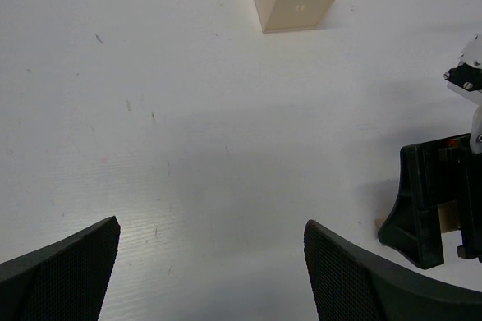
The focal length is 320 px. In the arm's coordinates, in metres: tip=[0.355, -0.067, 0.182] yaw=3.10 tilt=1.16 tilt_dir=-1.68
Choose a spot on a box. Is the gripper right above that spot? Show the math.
Box: pixel (293, 5)
Spot straight below the gripper: (192, 252)
Error right in the image ~ 0.099 m
Error up in the image ~ 0.265 m
Image right, in the arm's axes = (cos(yaw), sin(yaw)) = (cos(3.10), sin(3.10)) = (-0.999, 0.042)
Image up, in the arm's axes = (-sin(yaw), cos(yaw)) = (-0.042, -0.999)
Move = error right * image right + error up * image up = 0.099 * (-0.999, 0.042) + 0.265 * (-0.042, -0.999) = (-0.110, -0.261) m
New position = tip + move = (0.355, -0.067) + (-0.110, -0.261) = (0.245, -0.328) m
Distance to move = sqrt((-0.110)**2 + (-0.261)**2) = 0.283 m
Lined up (within 0.02 m)? 0.283 >= 0.02, so no
